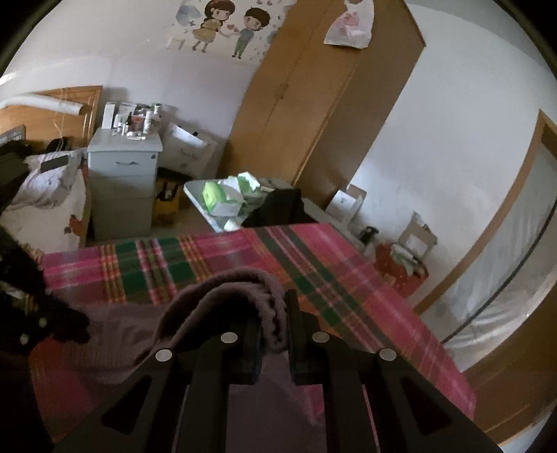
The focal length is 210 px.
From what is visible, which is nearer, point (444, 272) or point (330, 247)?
point (330, 247)

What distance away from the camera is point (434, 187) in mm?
1034

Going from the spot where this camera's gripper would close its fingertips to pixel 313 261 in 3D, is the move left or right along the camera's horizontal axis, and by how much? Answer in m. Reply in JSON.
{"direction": "right", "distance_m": 0.077}

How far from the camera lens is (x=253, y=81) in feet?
4.124

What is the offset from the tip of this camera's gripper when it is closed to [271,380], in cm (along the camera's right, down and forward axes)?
(-0.8, 12.7, 8.3)

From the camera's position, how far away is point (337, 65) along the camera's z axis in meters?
0.799

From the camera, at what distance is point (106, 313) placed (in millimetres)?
176

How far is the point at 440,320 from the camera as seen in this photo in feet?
4.036

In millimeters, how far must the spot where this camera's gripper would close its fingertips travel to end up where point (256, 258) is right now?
268

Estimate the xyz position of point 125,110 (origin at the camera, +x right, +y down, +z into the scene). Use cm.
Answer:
(-89.2, -75.8, 85.4)

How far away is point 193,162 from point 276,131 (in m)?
0.593

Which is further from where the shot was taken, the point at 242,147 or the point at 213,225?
the point at 242,147

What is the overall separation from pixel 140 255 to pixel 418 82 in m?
1.718

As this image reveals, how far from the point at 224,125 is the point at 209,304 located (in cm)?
168.5

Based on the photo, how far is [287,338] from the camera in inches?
3.28

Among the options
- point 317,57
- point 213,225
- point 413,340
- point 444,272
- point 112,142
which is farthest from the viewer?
point 444,272

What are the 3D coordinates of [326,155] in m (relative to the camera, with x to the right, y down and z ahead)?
(0.269, -0.465, 1.113)

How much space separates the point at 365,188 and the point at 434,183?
50.3 cm

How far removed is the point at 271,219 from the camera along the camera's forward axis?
2.276ft

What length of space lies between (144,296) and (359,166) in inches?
59.43

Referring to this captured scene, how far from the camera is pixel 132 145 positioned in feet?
2.614

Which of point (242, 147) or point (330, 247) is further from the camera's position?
point (242, 147)

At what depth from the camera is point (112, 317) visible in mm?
177

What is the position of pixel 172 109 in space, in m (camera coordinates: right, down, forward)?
(-0.719, -0.886, 1.140)

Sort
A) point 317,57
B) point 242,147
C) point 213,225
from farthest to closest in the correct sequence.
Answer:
point 242,147 > point 317,57 > point 213,225

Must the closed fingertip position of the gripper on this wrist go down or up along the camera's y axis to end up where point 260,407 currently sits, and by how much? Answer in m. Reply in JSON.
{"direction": "down", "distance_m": 0.149}

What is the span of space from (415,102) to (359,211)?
911 millimetres
